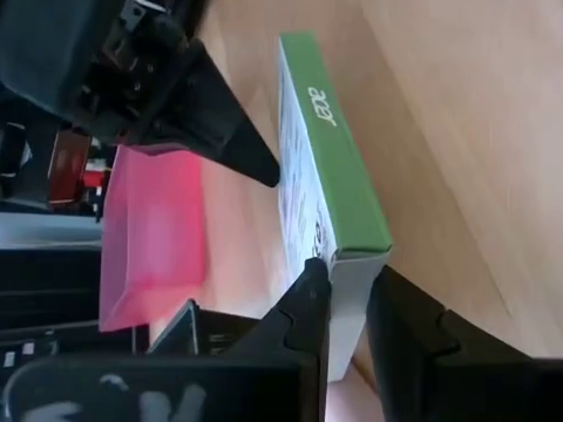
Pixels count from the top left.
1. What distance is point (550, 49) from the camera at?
101 millimeters
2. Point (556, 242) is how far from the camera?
95 millimeters
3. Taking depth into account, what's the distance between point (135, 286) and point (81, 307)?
4002 millimeters
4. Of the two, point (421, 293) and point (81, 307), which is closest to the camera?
Point (421, 293)
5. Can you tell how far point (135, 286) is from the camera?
316 millimeters
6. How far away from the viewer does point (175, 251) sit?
335 millimeters
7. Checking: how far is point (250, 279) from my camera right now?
264 millimeters
